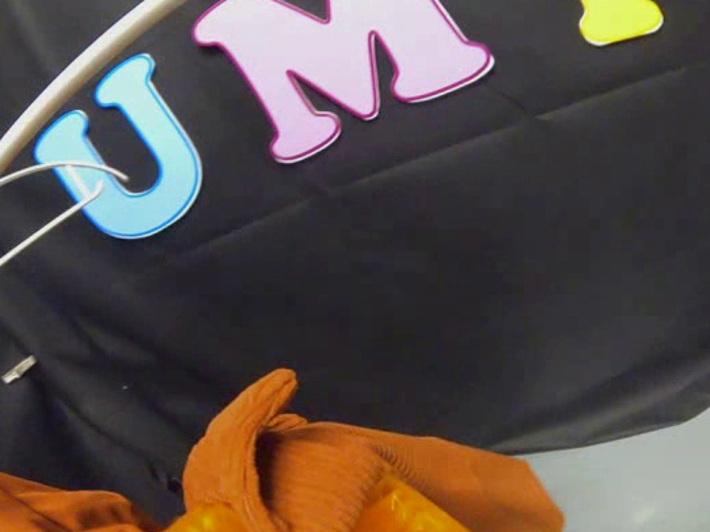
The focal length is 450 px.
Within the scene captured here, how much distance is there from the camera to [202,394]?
86.8 centimetres

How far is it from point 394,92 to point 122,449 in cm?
115.7

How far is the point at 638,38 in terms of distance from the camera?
0.458 m

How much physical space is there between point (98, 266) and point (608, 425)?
3.927 feet

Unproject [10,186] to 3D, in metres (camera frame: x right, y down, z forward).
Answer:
(-0.689, -0.178, 0.658)

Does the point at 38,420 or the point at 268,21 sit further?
the point at 38,420

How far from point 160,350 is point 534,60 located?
0.887 m

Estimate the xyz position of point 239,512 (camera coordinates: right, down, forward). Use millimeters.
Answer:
(-28, 72, 92)

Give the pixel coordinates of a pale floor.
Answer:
(687,512)

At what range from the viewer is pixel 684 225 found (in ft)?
1.964

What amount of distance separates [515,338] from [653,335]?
323 mm

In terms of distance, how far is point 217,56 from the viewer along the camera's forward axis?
540 mm

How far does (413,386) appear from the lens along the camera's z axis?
80.2 centimetres

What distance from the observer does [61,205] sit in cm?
67.0

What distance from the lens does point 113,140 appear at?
60.7 centimetres

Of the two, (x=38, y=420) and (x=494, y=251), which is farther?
(x=38, y=420)

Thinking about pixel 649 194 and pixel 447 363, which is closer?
pixel 649 194

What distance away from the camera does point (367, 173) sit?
60.6 cm
